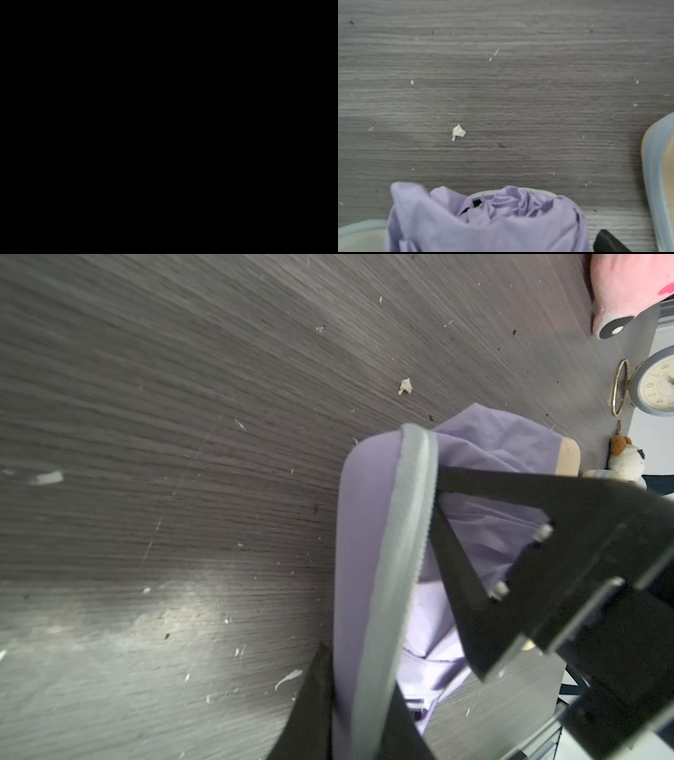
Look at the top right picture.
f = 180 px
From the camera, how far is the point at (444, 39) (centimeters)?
12.3cm
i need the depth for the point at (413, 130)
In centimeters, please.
12.7cm
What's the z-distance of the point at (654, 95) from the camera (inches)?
4.5in
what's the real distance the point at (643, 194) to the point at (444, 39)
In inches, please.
6.5in
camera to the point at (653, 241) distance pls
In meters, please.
0.116m
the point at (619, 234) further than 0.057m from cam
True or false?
true
